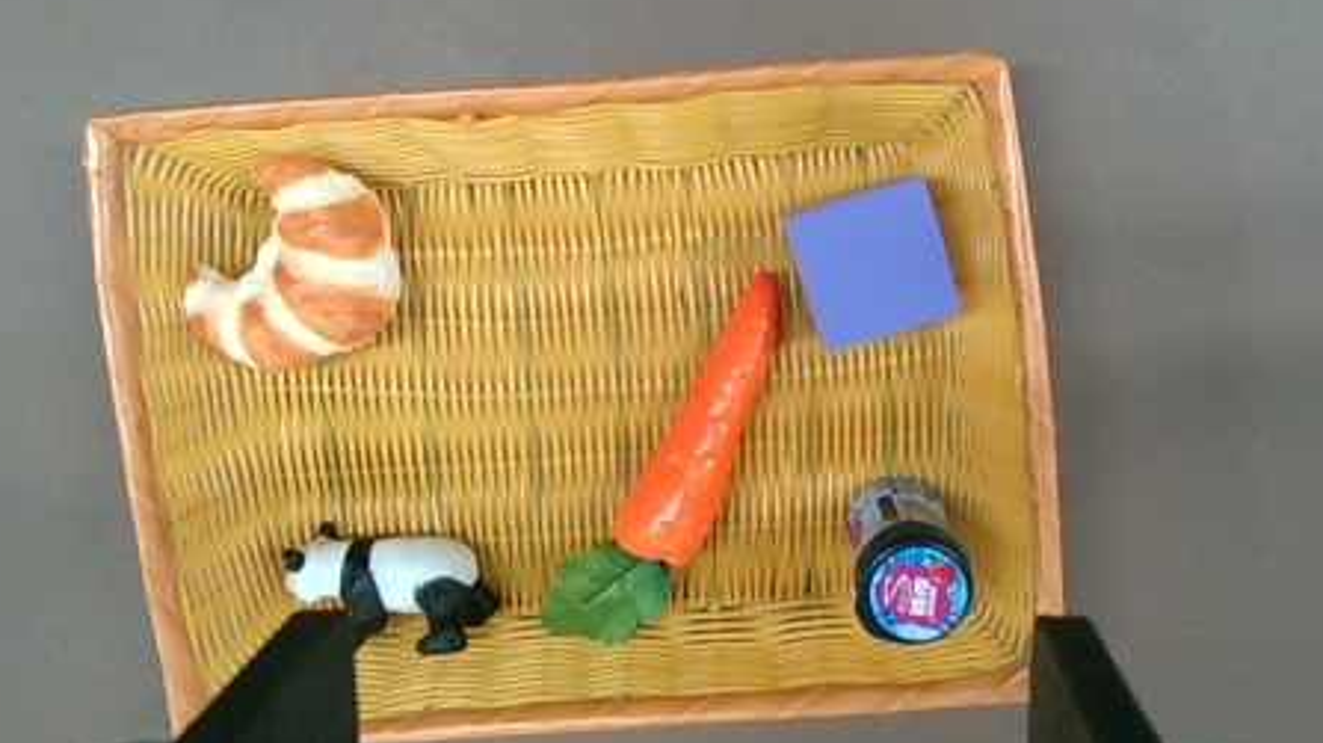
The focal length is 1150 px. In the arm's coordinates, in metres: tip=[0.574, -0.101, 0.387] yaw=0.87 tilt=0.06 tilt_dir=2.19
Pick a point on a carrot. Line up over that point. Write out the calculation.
Carrot: pixel (673, 504)
Where the gripper would land: (732, 359)
Offset right in the picture ~ -0.028 m
Offset up in the picture ~ -0.064 m
Picture right, in the arm's axes = (cos(yaw), sin(yaw)) = (cos(0.87), sin(0.87)) = (0.645, 0.764)
Picture up, in the arm's axes = (-sin(yaw), cos(yaw)) = (-0.764, 0.645)
Move = offset right * picture right + offset up * picture up = -0.028 * (0.645, 0.764) + (-0.064) * (-0.764, 0.645) = (0.031, -0.063) m
Goal = tip + move = (0.574, -0.101) + (0.031, -0.063) = (0.605, -0.164) m
Distance to move = sqrt(0.031**2 + (-0.063)**2) = 0.070 m
Lined up already (within 0.02 m)? 0.070 >= 0.02, so no
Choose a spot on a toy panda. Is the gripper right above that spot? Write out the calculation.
Toy panda: pixel (377, 575)
Where the gripper would land: (732, 359)
Offset right in the picture ~ -0.167 m
Offset up in the picture ~ -0.099 m
Picture right, in the arm's axes = (cos(yaw), sin(yaw)) = (cos(0.87), sin(0.87)) = (0.645, 0.764)
Picture up, in the arm's axes = (-sin(yaw), cos(yaw)) = (-0.764, 0.645)
Move = offset right * picture right + offset up * picture up = -0.167 * (0.645, 0.764) + (-0.099) * (-0.764, 0.645) = (-0.032, -0.191) m
Goal = tip + move = (0.574, -0.101) + (-0.032, -0.191) = (0.542, -0.292) m
Distance to move = sqrt((-0.032)**2 + (-0.191)**2) = 0.194 m
Lined up (within 0.02 m)? 0.194 >= 0.02, so no
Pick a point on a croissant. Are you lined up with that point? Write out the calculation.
Croissant: pixel (318, 294)
Where the gripper would land: (732, 359)
Offset right in the picture ~ -0.180 m
Offset up in the picture ~ 0.034 m
Picture right, in the arm's axes = (cos(yaw), sin(yaw)) = (cos(0.87), sin(0.87)) = (0.645, 0.764)
Picture up, in the arm's axes = (-sin(yaw), cos(yaw)) = (-0.764, 0.645)
Move = offset right * picture right + offset up * picture up = -0.180 * (0.645, 0.764) + 0.034 * (-0.764, 0.645) = (-0.142, -0.116) m
Goal = tip + move = (0.574, -0.101) + (-0.142, -0.116) = (0.432, -0.217) m
Distance to move = sqrt((-0.142)**2 + (-0.116)**2) = 0.183 m
Lined up (within 0.02 m)? 0.183 >= 0.02, so no
